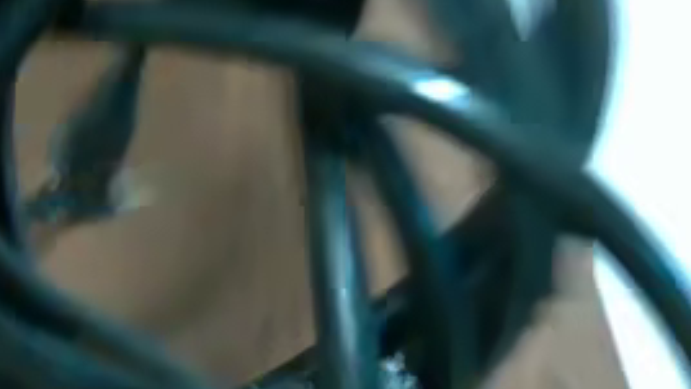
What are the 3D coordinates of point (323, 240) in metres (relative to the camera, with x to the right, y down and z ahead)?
(-0.003, 0.005, 0.095)

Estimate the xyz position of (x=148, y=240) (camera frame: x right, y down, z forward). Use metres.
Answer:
(-0.099, 0.023, 0.421)

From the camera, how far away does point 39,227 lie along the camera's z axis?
0.387 m

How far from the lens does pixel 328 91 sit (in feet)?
0.304

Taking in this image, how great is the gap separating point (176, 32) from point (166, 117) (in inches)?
15.01

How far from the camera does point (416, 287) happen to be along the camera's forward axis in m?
0.105

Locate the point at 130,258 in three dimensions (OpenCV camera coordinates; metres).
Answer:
(-0.106, 0.032, 0.411)

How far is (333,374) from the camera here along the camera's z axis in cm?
8.9

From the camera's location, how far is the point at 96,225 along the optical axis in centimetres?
40.6

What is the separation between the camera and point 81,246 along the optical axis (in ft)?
1.301

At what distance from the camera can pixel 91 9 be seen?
0.091 metres

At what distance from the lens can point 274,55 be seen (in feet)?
0.283

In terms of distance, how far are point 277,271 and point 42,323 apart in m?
0.346

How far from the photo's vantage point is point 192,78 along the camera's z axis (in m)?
0.481
